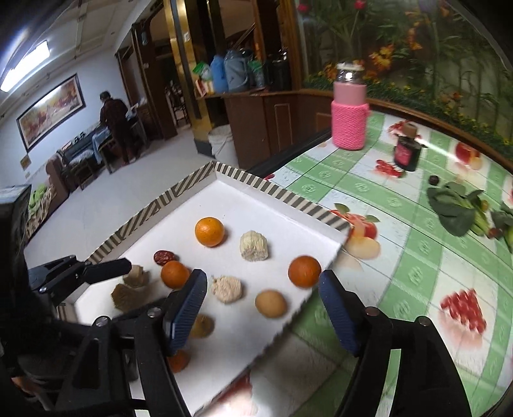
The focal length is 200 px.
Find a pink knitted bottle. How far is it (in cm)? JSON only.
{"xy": [349, 107], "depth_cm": 30.9}
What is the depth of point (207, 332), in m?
0.15
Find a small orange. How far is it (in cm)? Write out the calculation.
Pixel: (209, 230)
Edge pixels: (194, 232), (224, 232)
Size in pixels = 224 - 194 = 30 px
True size ≈ 3.4 cm
Depth = focal length * true size / size in pixels = 200 * 3.4 / 30 = 22.7 cm
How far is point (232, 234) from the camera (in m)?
0.24
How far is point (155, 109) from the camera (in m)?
2.69
